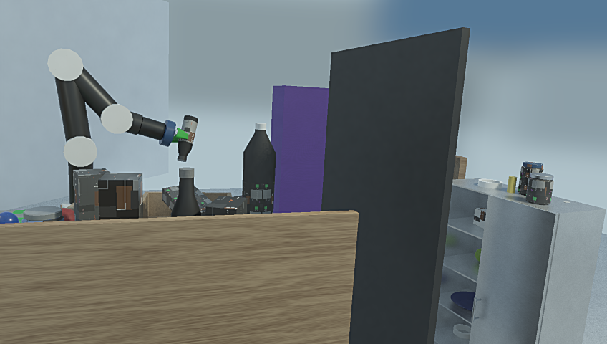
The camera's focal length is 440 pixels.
What distance separates the bottle located at column 259, row 173 from the camera?
Answer:
about 1143 millimetres
The bottle located at column 259, row 173 and the surface at column 254, row 203: distance?
Answer:
about 82 millimetres
Could you check which is nearer to the camera, the surface at column 89, row 77 or the surface at column 452, row 107?
Answer:
the surface at column 452, row 107
Tell me the distance between the camera and the surface at column 547, row 322.
Answer:
about 1548 millimetres
From where this photo was taken, how far away is the surface at column 26, row 213?
Answer:
about 955 millimetres
Can you tell how far the surface at column 89, row 198 is from the camera?
Answer:
about 976 millimetres
